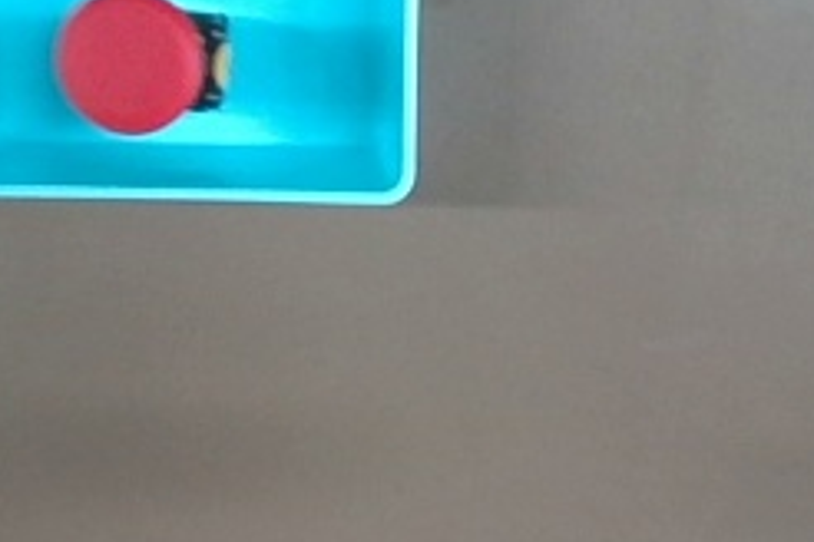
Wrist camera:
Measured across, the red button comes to 3.8 cm.
